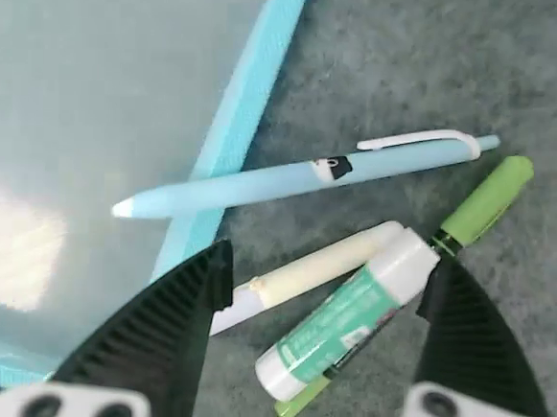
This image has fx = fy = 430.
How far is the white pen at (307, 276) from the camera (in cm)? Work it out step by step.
Actual size ≈ 1.3 cm
Opposite edges: (299, 257), (313, 288)
Apparent size = √((313 − 299)² + (288 − 257)²) = 34 px
Distance from the camera = focal length × actual size ÷ apparent size = 430 × 1.3 ÷ 34 = 16.4 cm
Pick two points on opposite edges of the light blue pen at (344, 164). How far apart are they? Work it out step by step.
Actual size ≈ 16.2 cm
Opposite edges: (111, 211), (496, 135)
Apparent size = √((496 − 111)² + (211 − 135)²) = 392 px
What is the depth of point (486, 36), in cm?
18.4
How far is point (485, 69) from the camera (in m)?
0.185
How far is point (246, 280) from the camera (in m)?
0.183
